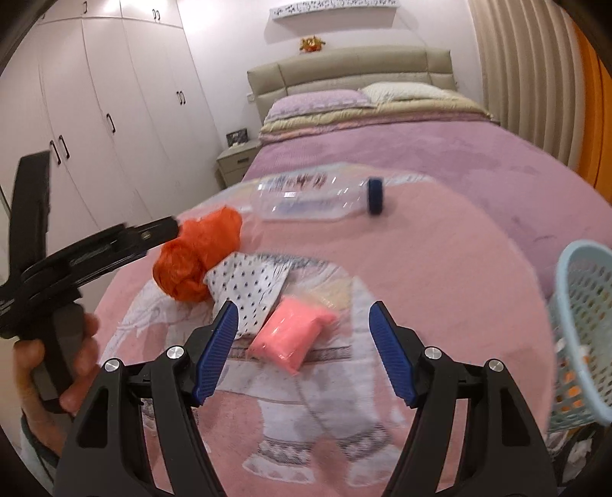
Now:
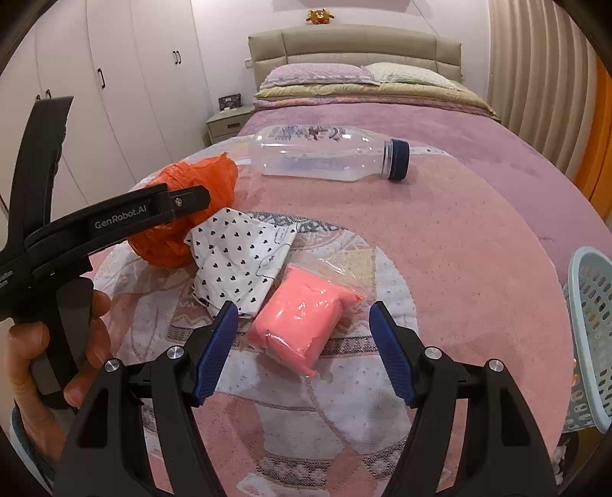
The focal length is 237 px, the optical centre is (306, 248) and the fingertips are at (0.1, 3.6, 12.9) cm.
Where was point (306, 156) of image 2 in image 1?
[300, 200]
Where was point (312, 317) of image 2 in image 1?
[295, 332]
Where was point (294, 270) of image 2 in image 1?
[286, 298]
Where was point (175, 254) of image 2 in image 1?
[194, 290]
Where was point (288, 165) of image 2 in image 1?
[285, 209]
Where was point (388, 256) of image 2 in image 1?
[364, 282]
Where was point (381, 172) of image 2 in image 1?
[361, 208]
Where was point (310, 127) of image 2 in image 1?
[298, 175]
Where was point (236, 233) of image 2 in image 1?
[243, 273]
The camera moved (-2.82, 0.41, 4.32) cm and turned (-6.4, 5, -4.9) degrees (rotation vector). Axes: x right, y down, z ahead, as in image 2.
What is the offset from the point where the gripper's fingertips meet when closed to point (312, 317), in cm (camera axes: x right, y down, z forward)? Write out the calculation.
Match in image 1: (295, 332)
Lens distortion: small
With the camera's turn undone = (295, 332) rotated by (6.4, -5, 4.9) degrees = (269, 302)
Parallax in x = 269 − 312 = -43 px
Pixels from centre = 269 − 306 = -37 px
Depth = (focal length × move right − pixels from centre × move ahead) ÷ parallax = (237 × (-2.82) − (-37) × 4.32) ÷ (-43) = (-668.34 − (-159.84)) ÷ (-43) = -508.5 ÷ (-43) = 11.8 cm
Right of the camera = (x − centre x) × depth ÷ focal length = (312 − 306) × 11.8 ÷ 237 = 0.3 cm
Down from the camera = (y − centre y) × depth ÷ focal length = (317 − 248) × 11.8 ÷ 237 = 3.4 cm
Offset = (right, down, depth) − fingertips = (0.3, 3.4, 11.8) − (0.1, 3.6, 12.9) = (0.2, -0.2, -1.1) cm
Would the fingertips close on that exact spot? yes
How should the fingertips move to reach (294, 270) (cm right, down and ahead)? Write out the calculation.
Match in image 1: (286, 298)
Lens distortion: small
With the camera's turn undone = (286, 298) rotated by (6.4, -5, 4.9) degrees = (262, 269)
Parallax in x = 262 − 294 = -32 px
Pixels from centre = 262 − 306 = -44 px
Depth = (focal length × move right − pixels from centre × move ahead) ÷ parallax = (237 × (-2.82) − (-44) × 4.32) ÷ (-32) = (-668.34 − (-190.08)) ÷ (-32) = -478.26 ÷ (-32) = 14.9 cm
Right of the camera = (x − centre x) × depth ÷ focal length = (294 − 306) × 14.9 ÷ 237 = -0.8 cm
Down from the camera = (y − centre y) × depth ÷ focal length = (270 − 248) × 14.9 ÷ 237 = 1.4 cm
Offset = (right, down, depth) − fingertips = (-0.8, 1.4, 14.9) − (0.1, 3.6, 12.9) = (-0.9, -2.2, 2.0) cm
Would the fingertips close on that exact spot? no
